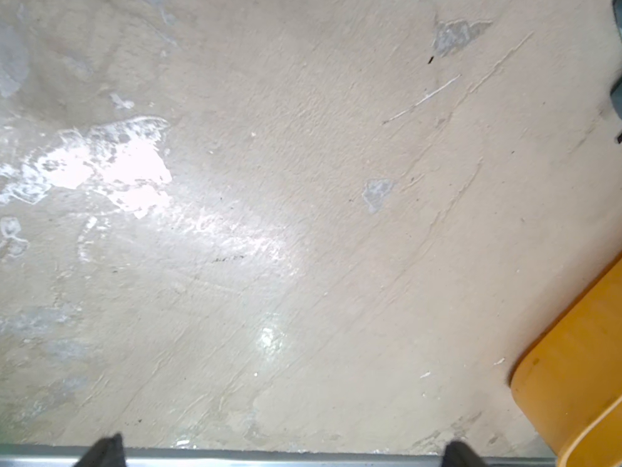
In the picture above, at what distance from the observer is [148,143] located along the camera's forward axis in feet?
0.479

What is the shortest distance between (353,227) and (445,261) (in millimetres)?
72

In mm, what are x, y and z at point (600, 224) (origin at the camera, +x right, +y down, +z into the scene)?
(197, -6, 297)

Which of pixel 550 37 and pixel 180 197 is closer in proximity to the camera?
pixel 180 197

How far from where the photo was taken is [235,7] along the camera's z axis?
135 mm

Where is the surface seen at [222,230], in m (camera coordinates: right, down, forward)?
(-0.038, -0.001, 0.176)

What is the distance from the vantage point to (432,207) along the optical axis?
21.8 cm

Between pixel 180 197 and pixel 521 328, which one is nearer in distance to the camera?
pixel 180 197

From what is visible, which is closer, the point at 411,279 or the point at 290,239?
the point at 290,239

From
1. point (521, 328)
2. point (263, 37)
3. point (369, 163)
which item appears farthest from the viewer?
point (521, 328)

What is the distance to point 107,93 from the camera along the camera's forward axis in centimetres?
13.3

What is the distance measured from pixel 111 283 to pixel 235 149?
7.2 cm

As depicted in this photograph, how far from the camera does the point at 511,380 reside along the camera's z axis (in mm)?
367

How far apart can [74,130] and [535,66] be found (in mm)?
194

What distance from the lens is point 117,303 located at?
174 millimetres

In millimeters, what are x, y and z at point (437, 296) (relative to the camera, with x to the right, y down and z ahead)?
(75, 35, 259)

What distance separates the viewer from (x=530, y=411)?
0.349 metres

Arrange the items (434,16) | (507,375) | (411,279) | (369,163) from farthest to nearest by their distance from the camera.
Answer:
(507,375)
(411,279)
(369,163)
(434,16)

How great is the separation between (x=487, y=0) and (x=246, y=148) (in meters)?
0.110

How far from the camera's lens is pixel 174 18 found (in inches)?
5.12

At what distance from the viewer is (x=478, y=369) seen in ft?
1.084

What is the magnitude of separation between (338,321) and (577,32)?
0.570 feet
